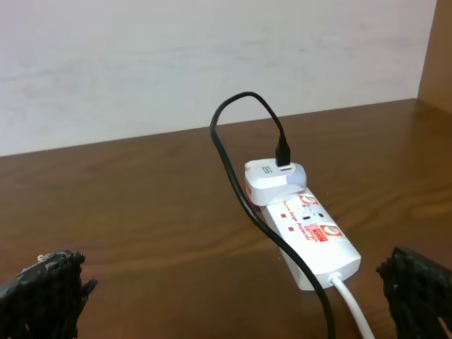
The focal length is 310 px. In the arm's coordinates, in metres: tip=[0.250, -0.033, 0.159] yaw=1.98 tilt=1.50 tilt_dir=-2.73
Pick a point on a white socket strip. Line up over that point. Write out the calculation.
White socket strip: pixel (314, 231)
Spot straight below the gripper: below the picture
Error right in the picture ≈ 0.076 m
Error up in the picture ≈ 0.175 m
Picture right, in the arm's axes = (cos(yaw), sin(yaw)) = (cos(1.98), sin(1.98)) = (-0.398, 0.917)
Picture up, in the arm's axes = (-sin(yaw), cos(yaw)) = (-0.917, -0.398)
Move = error right × picture right + error up × picture up = 0.076 × (-0.398, 0.917) + 0.175 × (-0.917, -0.398) = (-0.191, 0.000) m
Target = tip + move = (0.250, -0.033) + (-0.191, 0.000) = (0.059, -0.033) m
Length of the move = √((-0.191)² + 0.000²) = 0.191 m
Lined up to begin with (within 0.02 m)? 0.191 ≥ 0.02, so no
